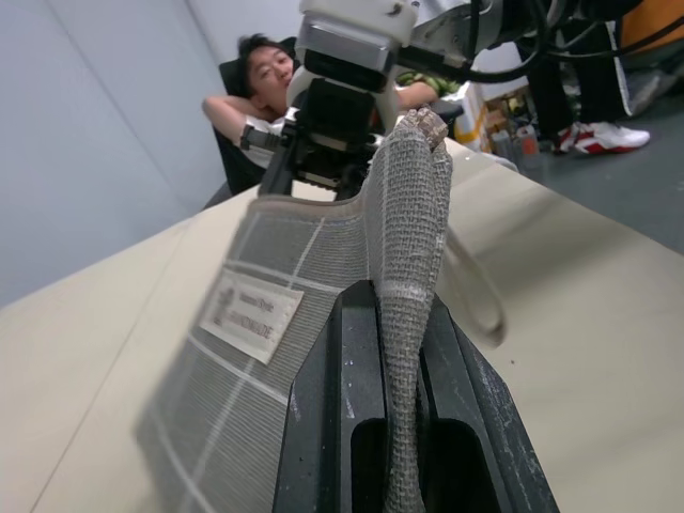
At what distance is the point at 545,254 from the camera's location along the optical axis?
24.4 cm

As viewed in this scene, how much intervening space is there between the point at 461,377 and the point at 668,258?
199mm

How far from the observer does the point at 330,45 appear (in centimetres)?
19.1

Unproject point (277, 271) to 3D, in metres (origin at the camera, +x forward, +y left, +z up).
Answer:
(0.156, 0.024, -0.005)

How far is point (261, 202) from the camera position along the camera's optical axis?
0.622ft

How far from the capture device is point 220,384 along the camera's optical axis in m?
0.16

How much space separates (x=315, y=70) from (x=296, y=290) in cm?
11.6

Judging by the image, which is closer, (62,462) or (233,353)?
(233,353)

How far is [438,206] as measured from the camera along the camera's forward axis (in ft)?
0.27

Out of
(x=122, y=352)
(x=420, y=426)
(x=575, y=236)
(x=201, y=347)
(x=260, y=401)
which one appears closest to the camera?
(x=420, y=426)

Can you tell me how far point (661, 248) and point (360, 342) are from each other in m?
0.21

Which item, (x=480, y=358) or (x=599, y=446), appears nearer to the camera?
(x=480, y=358)

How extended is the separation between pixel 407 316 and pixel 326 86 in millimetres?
167

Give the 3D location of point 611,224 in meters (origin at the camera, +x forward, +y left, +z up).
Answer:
(0.243, -0.156, 0.020)

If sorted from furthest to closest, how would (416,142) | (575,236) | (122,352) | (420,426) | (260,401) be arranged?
(122,352), (575,236), (260,401), (416,142), (420,426)

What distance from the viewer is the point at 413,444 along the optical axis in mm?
64

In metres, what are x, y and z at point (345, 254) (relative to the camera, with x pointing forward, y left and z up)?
(0.130, -0.001, 0.001)

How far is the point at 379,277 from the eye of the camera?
79mm

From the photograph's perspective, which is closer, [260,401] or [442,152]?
[442,152]

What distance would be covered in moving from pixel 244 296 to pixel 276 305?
2.3cm

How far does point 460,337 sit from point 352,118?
6.60 inches

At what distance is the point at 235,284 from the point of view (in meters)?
0.17

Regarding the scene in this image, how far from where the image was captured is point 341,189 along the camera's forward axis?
0.25m
